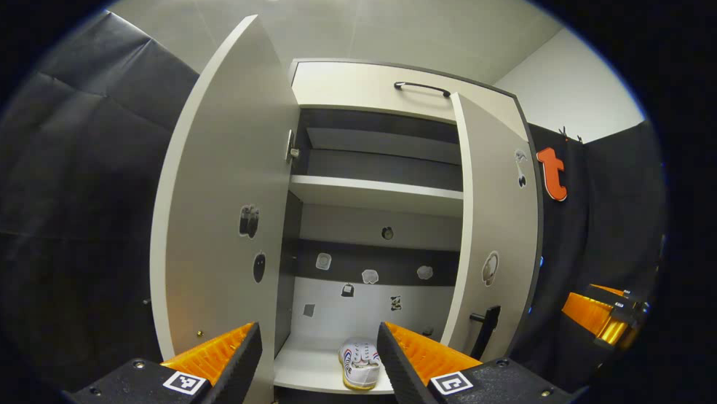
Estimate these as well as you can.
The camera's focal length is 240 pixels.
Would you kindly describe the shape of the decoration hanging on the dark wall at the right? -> It is shaped like a lowercase letter t.
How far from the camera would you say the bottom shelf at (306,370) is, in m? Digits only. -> 0.390
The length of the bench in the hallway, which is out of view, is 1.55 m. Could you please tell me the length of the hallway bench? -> 1.55 m
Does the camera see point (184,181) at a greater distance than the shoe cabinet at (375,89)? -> no
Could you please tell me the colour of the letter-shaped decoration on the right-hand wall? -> Red-orange
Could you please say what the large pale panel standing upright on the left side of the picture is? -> It is an open cabinet door.
